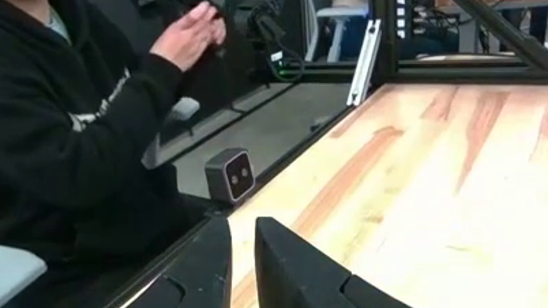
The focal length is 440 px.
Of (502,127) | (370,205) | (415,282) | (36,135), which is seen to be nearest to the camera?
(415,282)

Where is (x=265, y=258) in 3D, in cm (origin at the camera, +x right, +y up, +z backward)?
(-0.2, -2.2, -9.4)

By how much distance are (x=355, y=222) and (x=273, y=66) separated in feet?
1.75

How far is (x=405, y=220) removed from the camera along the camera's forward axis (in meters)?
0.42

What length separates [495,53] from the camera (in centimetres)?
80.2

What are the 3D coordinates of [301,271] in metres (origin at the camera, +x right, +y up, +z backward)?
(0.005, -0.020, -0.077)

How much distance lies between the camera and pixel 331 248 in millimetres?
395

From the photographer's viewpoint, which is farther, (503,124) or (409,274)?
(503,124)

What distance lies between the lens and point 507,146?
52.7 cm

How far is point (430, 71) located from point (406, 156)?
0.29 meters

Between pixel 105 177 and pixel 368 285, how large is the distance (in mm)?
509

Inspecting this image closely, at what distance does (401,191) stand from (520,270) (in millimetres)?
140

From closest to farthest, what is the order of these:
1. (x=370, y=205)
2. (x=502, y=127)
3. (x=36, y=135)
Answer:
(x=370, y=205)
(x=36, y=135)
(x=502, y=127)

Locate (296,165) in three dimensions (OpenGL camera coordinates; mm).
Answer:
(25, -15, -552)

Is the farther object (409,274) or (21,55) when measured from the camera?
(21,55)

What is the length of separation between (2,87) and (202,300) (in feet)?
1.80

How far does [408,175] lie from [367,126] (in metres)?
0.15

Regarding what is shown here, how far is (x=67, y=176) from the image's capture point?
50.5 centimetres

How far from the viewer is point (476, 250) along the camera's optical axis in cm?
37.0

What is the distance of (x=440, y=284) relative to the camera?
0.34 metres

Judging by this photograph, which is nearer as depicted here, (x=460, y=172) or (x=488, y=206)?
(x=488, y=206)

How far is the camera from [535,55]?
695 mm

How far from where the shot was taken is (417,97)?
71.5 centimetres
